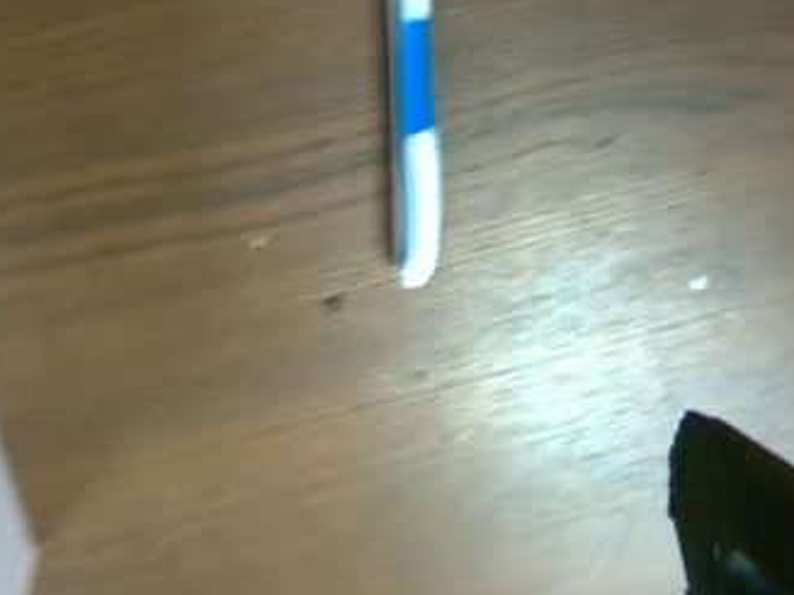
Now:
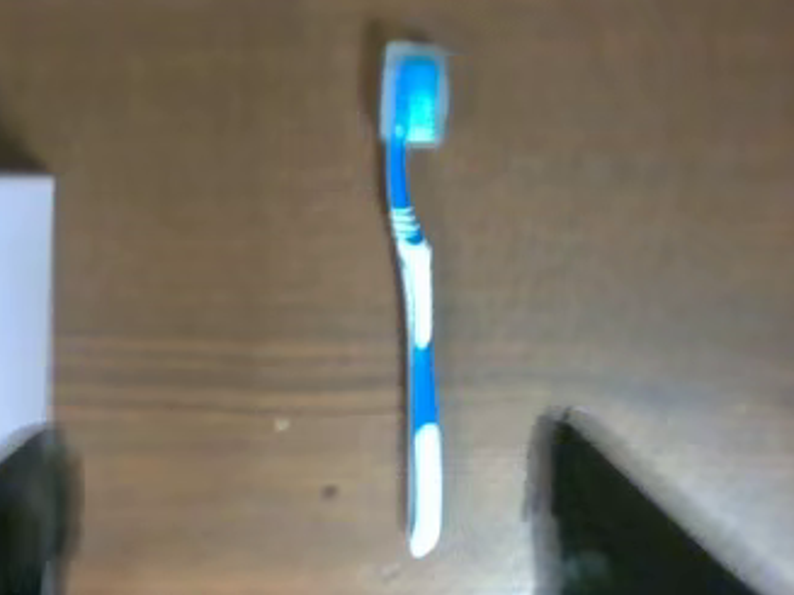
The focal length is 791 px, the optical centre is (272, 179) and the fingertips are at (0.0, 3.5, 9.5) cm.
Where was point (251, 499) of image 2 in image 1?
[237, 333]
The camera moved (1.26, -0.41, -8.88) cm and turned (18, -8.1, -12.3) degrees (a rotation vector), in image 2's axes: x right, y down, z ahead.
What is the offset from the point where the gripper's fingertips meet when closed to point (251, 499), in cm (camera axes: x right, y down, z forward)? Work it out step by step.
In image 1: (237, 333)
Lens distortion: small
Without the rotation = (237, 333) rotated by (-18, 8.1, 12.3) degrees = (287, 616)
Parallax in y = 616 − 499 = 117 px
Pixels from centre = 616 − 179 = 437 px
Depth = (focal length × move down − pixels from centre × move ahead) / parallax = (791 × (-0.41) − 437 × (-8.88)) / 117 = (-324.31 − (-3880.56)) / 117 = 3556.25 / 117 = 30.4 cm
Right of the camera = (x − centre x) × depth / focal length = (251 − 272) × 30.4 / 791 = -0.8 cm
Down from the camera = (y − centre y) × depth / focal length = (499 − 179) × 30.4 / 791 = 12.3 cm
From the fingertips = (right, down, depth) − fingertips = (-0.8, 12.3, 30.4) − (0.0, 3.5, 9.5) = (-0.8, 8.8, 20.9) cm
Between the fingers? no
